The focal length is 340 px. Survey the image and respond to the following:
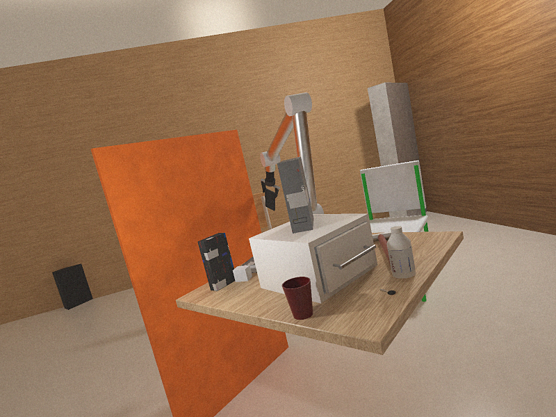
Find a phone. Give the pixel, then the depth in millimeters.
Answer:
[270,199], 1970 millimeters

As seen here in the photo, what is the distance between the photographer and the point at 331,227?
39.17 inches

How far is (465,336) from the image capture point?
174.3 centimetres

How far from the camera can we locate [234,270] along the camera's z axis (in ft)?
4.002

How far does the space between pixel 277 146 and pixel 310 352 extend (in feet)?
3.771

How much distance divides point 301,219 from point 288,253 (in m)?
0.116

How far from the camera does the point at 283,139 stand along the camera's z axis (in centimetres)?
151.2

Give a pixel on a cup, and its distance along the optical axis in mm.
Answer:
[299,297], 833 mm

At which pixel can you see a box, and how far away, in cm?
(296, 194), 100.3 cm

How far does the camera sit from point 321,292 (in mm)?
917

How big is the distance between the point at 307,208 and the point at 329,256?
0.527 ft

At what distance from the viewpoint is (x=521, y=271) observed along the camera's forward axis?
227.0cm

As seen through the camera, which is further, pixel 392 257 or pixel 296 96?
pixel 296 96

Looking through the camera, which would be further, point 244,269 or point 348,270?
point 244,269

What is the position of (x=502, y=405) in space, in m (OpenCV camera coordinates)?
(0.855, 0.749, 1.301)

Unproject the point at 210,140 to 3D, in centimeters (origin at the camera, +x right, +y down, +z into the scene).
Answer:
(-33.0, -33.3, 166.5)

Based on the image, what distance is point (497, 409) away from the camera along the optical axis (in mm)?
1291

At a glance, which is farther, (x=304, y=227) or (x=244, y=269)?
(x=244, y=269)

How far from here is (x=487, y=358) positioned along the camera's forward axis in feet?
5.121

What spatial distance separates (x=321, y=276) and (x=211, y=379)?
99.0 cm
